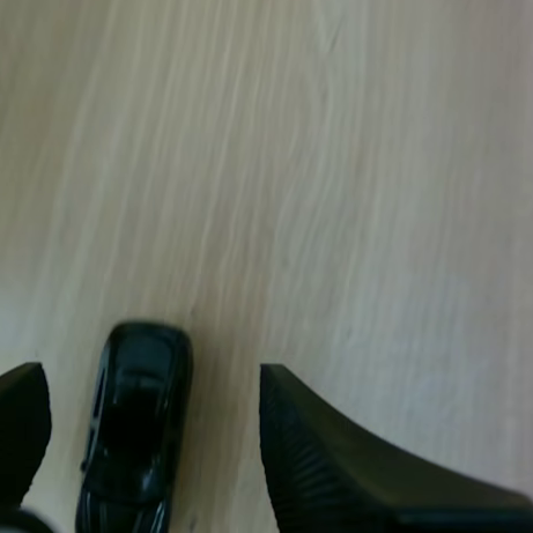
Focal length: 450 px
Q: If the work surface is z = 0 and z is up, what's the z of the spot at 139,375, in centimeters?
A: It's 1.9 cm up.
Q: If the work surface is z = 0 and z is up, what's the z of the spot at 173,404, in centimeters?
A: Its height is 1.8 cm.
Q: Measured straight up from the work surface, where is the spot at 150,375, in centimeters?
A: It's 1.9 cm up.
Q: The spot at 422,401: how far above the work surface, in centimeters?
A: Its height is 0.0 cm.
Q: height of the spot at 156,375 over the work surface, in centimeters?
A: It's 1.9 cm up.
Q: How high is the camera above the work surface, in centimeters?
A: The camera is at 15.2 cm.
